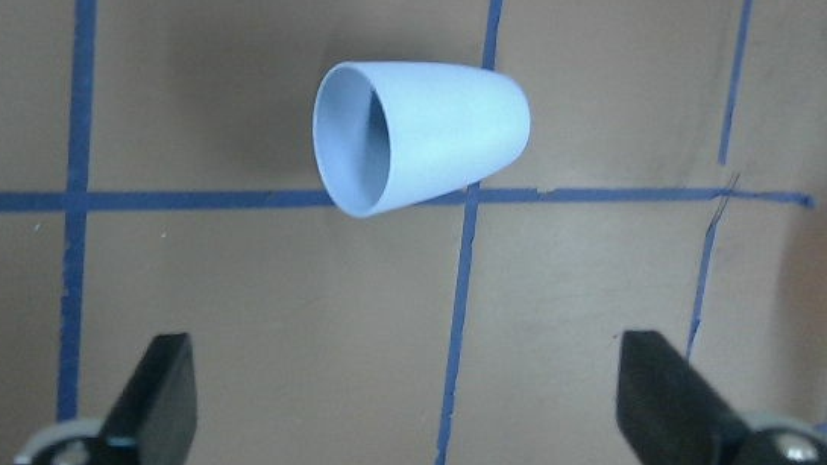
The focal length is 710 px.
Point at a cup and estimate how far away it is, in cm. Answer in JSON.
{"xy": [407, 131], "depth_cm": 33.8}
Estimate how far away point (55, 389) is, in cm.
35.6
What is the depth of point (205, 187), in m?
0.375
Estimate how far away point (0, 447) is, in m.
0.348
